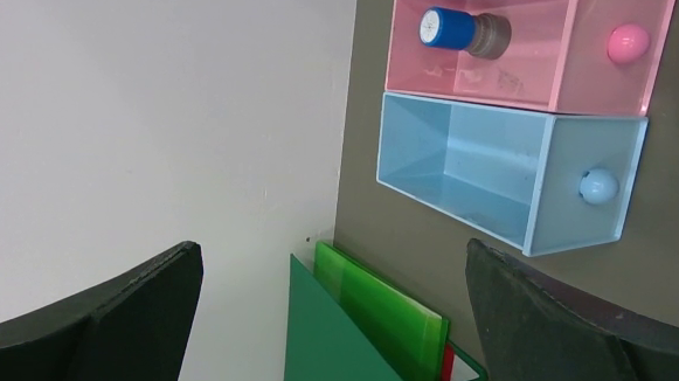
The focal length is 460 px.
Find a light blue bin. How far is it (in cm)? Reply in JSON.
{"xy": [511, 172], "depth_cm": 34.0}
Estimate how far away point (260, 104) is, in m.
0.54
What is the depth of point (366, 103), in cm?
53.7
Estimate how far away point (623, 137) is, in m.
0.24
